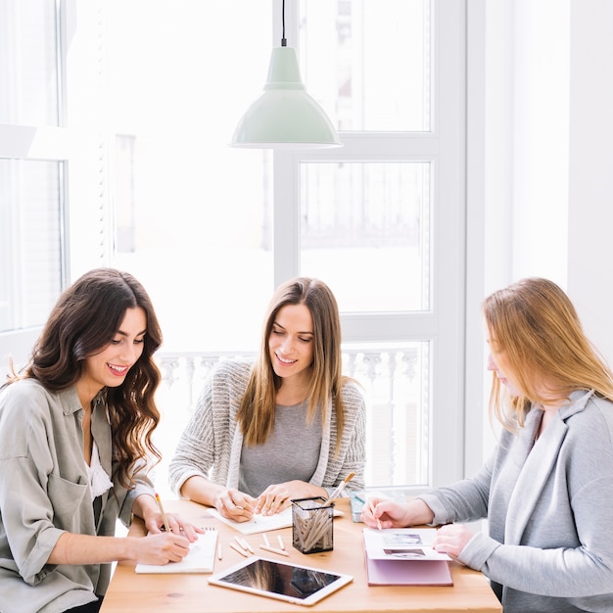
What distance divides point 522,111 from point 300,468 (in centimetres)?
145

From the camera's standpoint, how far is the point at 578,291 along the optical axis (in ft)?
8.00

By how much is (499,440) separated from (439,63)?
64.0 inches

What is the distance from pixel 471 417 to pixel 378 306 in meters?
0.56

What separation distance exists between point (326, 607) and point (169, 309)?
126 inches

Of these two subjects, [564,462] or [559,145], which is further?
[559,145]

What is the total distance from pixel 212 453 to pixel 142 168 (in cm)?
262

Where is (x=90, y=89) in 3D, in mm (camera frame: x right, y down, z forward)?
(-777, -780, 2887)

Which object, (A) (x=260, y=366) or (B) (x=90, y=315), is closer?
(B) (x=90, y=315)

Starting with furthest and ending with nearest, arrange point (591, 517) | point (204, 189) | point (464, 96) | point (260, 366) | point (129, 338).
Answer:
point (204, 189), point (464, 96), point (260, 366), point (129, 338), point (591, 517)

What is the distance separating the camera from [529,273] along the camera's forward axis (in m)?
2.72

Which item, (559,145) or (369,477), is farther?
(369,477)

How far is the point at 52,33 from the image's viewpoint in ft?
8.56

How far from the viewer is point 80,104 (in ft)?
9.13

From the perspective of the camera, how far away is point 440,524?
190 centimetres

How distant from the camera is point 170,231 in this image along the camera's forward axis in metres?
4.82

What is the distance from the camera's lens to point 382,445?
10.6 ft

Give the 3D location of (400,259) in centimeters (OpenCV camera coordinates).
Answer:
(37, -18, 312)

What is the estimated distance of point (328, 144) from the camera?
2031 mm

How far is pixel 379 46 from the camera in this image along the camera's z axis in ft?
9.99

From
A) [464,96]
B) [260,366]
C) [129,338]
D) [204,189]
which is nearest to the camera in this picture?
[129,338]

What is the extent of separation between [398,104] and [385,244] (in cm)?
53

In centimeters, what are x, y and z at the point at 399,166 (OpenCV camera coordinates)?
(35, -53, 308)
